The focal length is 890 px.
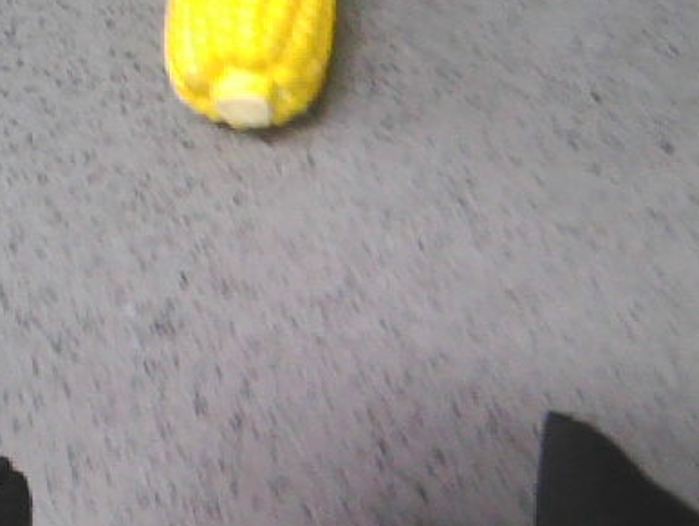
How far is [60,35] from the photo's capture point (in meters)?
0.29

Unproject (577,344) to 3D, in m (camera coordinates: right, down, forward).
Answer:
(0.066, 0.024, 0.267)

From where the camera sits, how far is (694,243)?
282 millimetres

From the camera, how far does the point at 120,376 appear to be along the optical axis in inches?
9.94

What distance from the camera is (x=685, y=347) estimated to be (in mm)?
269

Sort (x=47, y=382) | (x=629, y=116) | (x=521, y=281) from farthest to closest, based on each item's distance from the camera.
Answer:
(x=629, y=116) > (x=521, y=281) > (x=47, y=382)

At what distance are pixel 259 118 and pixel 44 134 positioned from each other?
7.3 centimetres

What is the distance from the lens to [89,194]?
273mm

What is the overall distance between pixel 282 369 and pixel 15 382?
0.08 meters

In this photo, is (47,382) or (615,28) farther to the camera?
(615,28)

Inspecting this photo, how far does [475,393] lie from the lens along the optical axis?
25.9 cm

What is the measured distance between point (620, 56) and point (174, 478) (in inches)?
7.80

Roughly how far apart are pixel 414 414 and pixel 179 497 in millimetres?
70

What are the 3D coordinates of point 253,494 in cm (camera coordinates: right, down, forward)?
(-2.6, 6.4, 24.4)

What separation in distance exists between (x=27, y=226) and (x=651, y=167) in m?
0.20

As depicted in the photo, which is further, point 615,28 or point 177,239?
point 615,28

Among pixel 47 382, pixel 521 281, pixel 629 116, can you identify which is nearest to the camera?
pixel 47 382

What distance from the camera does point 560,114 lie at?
0.30m

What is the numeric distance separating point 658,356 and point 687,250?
0.04 metres

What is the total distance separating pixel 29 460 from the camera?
242mm

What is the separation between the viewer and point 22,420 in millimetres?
246

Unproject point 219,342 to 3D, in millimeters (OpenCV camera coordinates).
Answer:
(-38, 23, 259)

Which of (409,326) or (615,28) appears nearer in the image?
(409,326)
